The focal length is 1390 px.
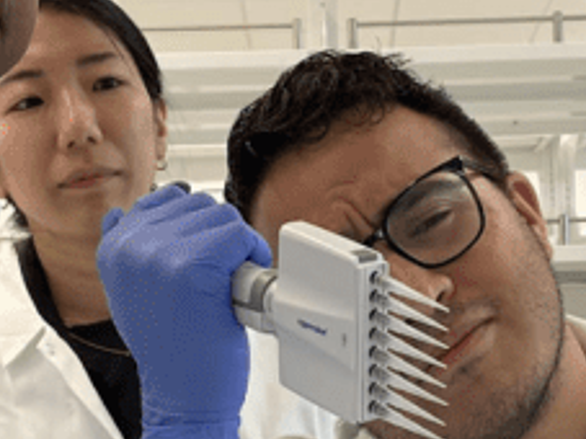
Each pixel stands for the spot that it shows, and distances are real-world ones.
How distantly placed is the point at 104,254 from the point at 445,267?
36 centimetres

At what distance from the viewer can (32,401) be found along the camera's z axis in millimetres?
1766

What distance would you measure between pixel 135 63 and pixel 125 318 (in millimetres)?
769

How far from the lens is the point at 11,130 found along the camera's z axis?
1.83 meters

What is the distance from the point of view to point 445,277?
139 centimetres

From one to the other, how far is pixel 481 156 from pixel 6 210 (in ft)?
2.69

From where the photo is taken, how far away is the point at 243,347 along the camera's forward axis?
1.20 m

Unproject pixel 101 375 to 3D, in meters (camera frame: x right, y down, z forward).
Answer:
(-0.25, 0.20, 1.83)

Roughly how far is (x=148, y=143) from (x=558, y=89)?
1495mm

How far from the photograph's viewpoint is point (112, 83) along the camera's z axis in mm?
1858

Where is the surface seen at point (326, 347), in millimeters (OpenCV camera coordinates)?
(24, 91, 997)

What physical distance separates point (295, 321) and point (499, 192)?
0.52 m

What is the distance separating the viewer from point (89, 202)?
5.96 feet

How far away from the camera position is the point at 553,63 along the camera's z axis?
2738 millimetres

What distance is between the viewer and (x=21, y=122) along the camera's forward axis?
1.83 meters

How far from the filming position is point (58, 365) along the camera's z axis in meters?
1.78

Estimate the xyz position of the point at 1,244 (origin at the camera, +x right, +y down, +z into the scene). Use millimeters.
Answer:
(-430, 36, 2052)
